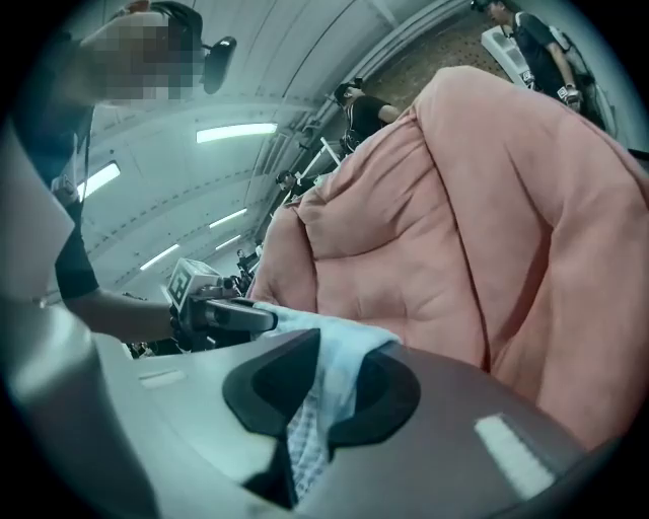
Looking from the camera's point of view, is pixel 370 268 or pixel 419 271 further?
pixel 370 268

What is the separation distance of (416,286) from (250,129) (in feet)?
8.612

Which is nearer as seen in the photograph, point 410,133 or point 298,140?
point 410,133

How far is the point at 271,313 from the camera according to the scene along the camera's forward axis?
0.179m

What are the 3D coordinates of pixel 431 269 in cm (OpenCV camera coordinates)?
(16.5, 2.4, 21.7)

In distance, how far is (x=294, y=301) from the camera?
0.373 meters

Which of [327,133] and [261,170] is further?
[261,170]

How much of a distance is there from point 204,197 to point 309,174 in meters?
2.503

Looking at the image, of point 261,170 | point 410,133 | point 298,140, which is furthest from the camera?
point 261,170

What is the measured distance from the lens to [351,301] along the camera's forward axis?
332 millimetres

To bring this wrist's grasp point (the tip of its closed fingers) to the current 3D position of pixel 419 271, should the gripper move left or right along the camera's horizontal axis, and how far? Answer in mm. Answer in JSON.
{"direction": "right", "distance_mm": 161}

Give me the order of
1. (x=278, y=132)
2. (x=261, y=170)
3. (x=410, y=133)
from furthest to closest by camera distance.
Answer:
(x=261, y=170) > (x=278, y=132) > (x=410, y=133)

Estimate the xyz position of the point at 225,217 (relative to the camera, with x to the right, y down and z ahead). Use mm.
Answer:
(-2897, -1044, 3785)

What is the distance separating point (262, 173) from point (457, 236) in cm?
409.1

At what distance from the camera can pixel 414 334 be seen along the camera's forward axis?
0.223m

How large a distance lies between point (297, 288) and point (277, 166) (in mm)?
3789

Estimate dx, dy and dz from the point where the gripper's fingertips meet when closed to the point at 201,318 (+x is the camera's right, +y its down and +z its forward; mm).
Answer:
(-170, 37, 61)

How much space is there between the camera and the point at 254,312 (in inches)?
6.88

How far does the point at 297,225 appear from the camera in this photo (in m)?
0.449

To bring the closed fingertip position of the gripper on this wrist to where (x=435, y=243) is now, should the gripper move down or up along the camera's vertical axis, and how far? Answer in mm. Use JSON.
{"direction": "up", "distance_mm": 70}

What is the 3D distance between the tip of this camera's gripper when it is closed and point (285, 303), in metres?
0.291

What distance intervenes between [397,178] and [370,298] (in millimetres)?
239

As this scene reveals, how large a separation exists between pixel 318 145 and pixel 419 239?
11.551 ft

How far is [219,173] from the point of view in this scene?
2.569 m

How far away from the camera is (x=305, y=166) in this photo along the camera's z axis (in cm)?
338.5

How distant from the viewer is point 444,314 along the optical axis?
0.187m

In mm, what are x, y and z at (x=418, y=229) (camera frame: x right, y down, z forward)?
(158, -43, 243)
